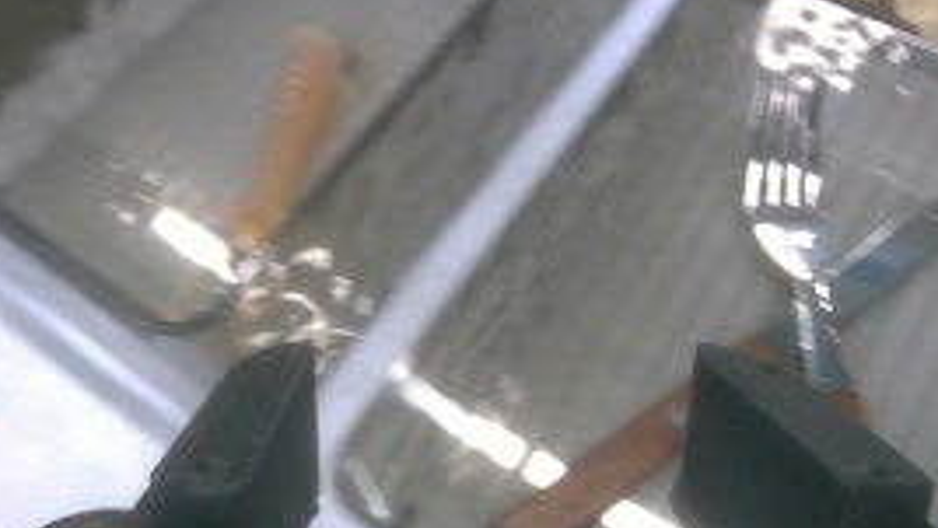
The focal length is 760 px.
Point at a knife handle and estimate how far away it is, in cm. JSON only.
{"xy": [554, 512], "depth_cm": 20.7}
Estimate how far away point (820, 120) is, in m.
0.266
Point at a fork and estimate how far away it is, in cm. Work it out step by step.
Location: (782, 180)
Edge pixels: (757, 238), (827, 230)
Size in pixels = sqrt((827 - 757)^2 + (238 - 230)^2) = 70 px
Real size ≈ 2.3 cm
Distance from the camera = focal length * real size / size in pixels = 760 * 2.3 / 70 = 25.0 cm
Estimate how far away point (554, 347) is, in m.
0.240
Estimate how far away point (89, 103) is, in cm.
29.5
